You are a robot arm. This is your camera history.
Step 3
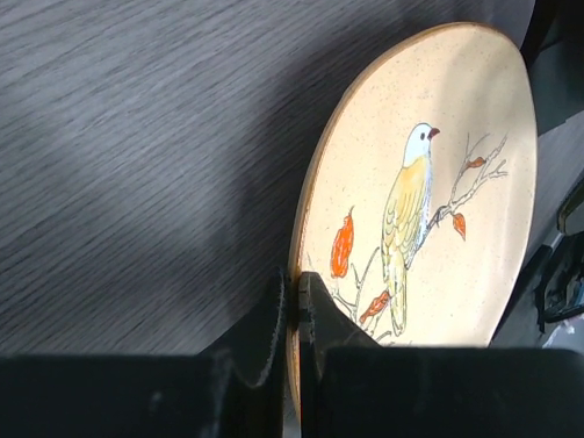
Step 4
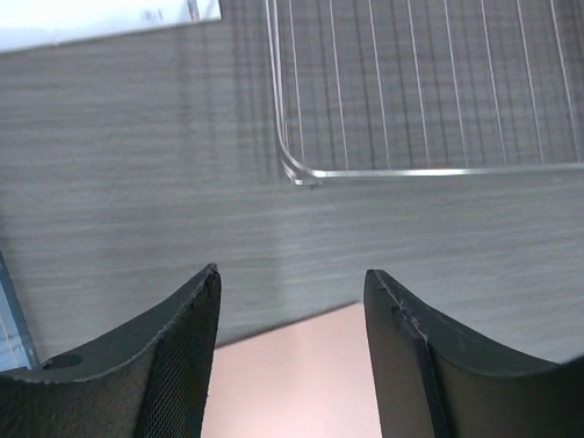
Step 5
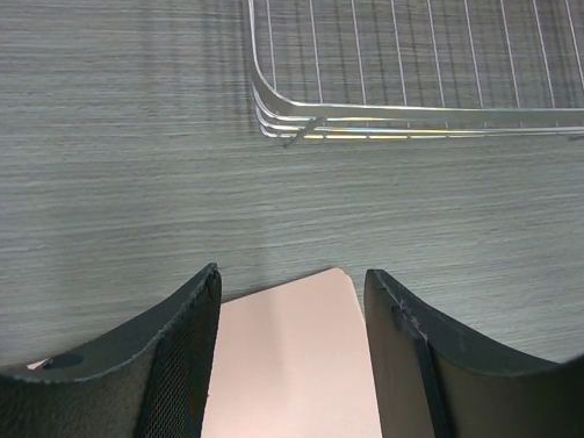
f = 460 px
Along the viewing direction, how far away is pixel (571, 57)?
Roughly 37.0 centimetres

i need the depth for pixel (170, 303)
Roughly 11.2 centimetres

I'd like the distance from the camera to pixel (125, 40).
Roughly 30.6 centimetres

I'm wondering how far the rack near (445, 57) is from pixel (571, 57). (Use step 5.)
Roughly 11.8 centimetres

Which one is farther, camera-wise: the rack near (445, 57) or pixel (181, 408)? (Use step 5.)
The rack near (445, 57)

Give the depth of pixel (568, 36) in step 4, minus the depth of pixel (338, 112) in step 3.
22.9 centimetres

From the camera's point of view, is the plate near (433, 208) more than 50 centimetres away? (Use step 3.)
No

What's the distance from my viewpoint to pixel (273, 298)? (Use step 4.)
Roughly 31.8 centimetres

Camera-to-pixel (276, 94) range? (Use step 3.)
Roughly 15.4 centimetres

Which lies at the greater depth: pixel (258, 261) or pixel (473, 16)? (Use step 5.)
Pixel (473, 16)

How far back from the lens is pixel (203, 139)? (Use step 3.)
Roughly 13.9 centimetres

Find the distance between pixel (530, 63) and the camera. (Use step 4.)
Roughly 36.6 centimetres

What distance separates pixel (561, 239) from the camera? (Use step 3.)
Roughly 41.9 centimetres

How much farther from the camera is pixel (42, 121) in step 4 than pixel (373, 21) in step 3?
14.3 centimetres

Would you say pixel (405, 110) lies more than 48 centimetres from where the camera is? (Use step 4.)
No

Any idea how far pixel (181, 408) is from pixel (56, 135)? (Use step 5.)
Roughly 24.5 centimetres

